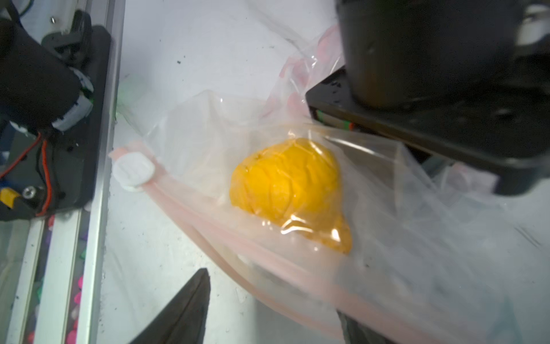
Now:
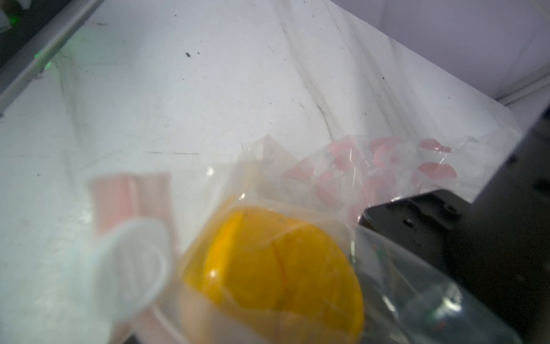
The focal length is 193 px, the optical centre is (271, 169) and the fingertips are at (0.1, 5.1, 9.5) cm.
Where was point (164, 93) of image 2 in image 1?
[176, 95]
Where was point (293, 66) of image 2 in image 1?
[255, 19]
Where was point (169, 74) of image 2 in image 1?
[173, 81]
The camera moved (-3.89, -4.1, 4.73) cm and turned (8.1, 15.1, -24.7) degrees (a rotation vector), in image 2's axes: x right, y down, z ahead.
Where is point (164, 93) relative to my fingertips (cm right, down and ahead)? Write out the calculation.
Match in image 1: (176, 95)
Lens distortion: small
Corrected for the turn = (176, 95) rotated by (-8.1, -15.1, 24.7) degrees = (153, 69)
Disparity in y = 69 - 93 = -24 px
Pixels from centre = 69 - 169 = -100 px
Depth = (focal length * move down - pixels from centre * move ahead) / disparity = (193 * (-4.1) - (-100) * 4.73) / (-24) = (-791.3 - (-473)) / (-24) = -318.3 / (-24) = 13.3 cm
Right of the camera ~ -7.4 cm
Down from the camera ~ -4.9 cm
From the fingertips = (right, down, depth) - fingertips = (-7.4, -4.9, 13.3) - (0.1, 5.1, 9.5) = (-7.5, -10.0, 3.8) cm
Would the fingertips close on that exact spot? no
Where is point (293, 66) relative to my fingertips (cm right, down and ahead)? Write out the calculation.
Match in image 1: (255, 19)
Lens distortion: small, but non-square pixels can throw off triangulation
Depth ~ 20.3 cm
Right of the camera ~ 2.3 cm
Down from the camera ~ -10.2 cm
From the fingertips = (right, down, depth) - fingertips = (2.3, -10.2, 20.3) - (0.1, 5.1, 9.5) = (2.2, -15.3, 10.8) cm
Would the fingertips close on that exact spot? no
